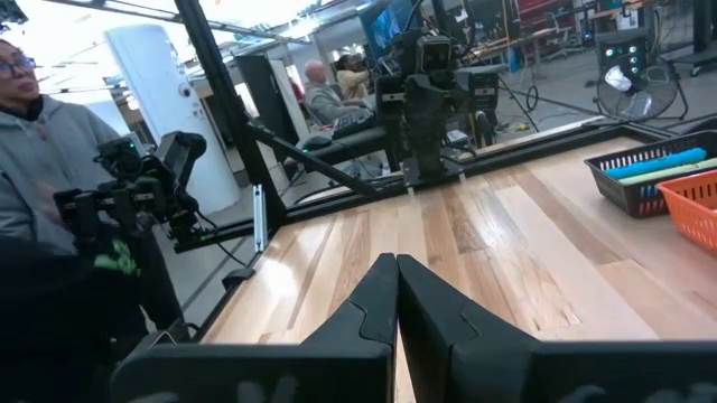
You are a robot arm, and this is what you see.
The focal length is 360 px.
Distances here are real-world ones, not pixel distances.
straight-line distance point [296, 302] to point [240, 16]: 453.9 cm
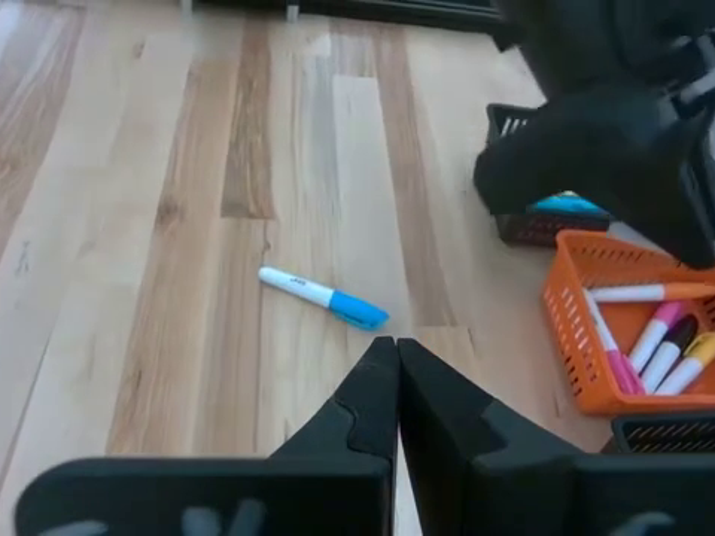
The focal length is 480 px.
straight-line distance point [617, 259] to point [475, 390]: 29.8 cm
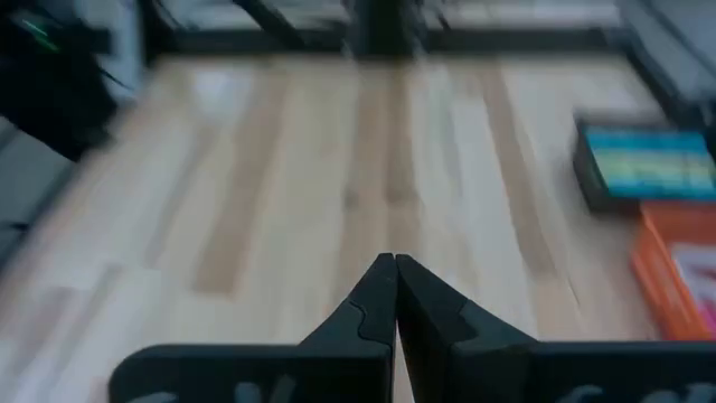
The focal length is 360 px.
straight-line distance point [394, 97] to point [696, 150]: 33.4 cm
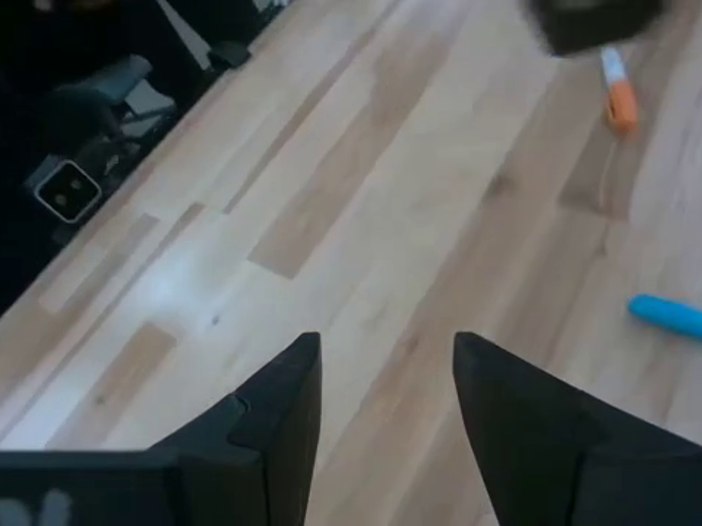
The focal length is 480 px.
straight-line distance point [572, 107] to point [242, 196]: 25.1 cm
